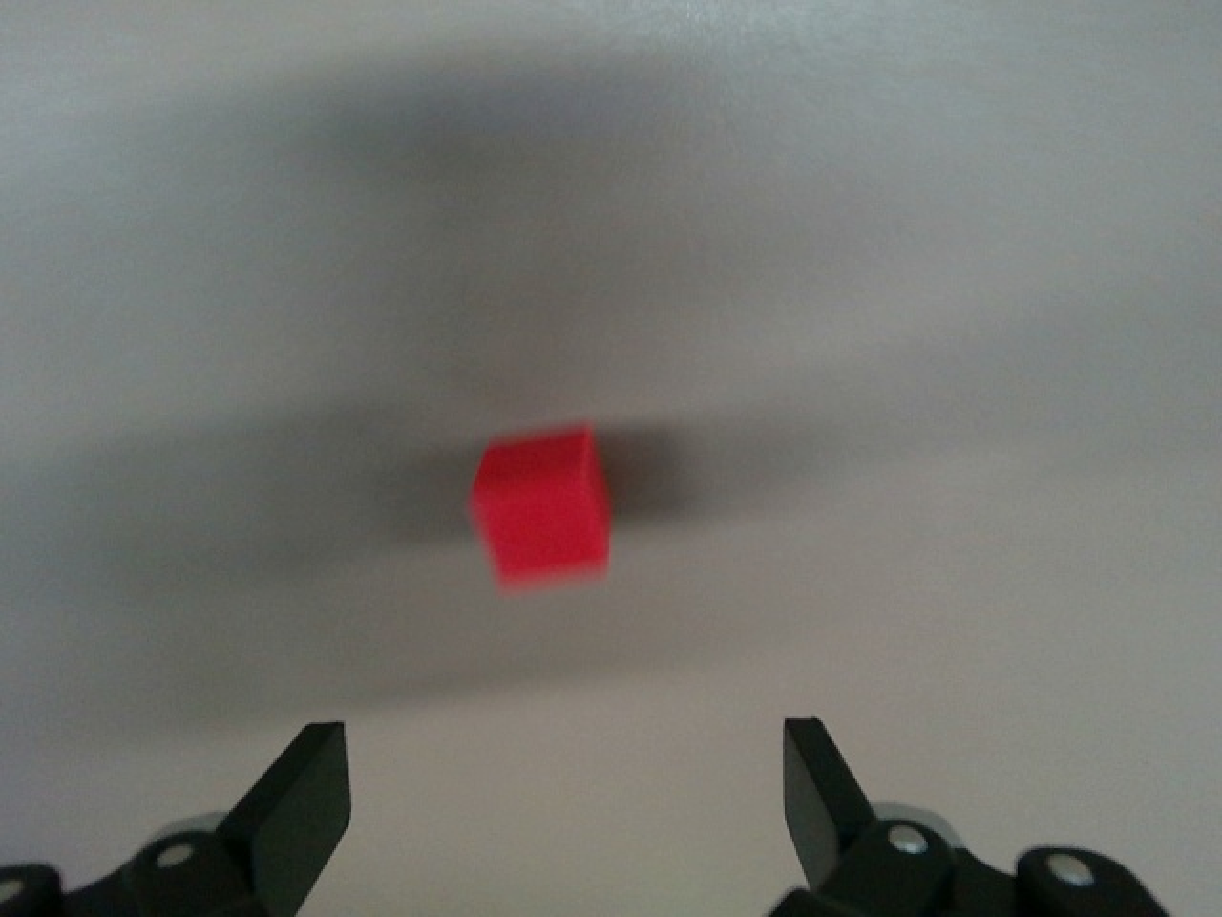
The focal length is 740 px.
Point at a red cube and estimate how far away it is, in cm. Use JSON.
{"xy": [541, 505], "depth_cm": 21.8}
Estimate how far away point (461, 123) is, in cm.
19.3
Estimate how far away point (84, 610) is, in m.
0.28
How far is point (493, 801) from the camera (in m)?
0.33
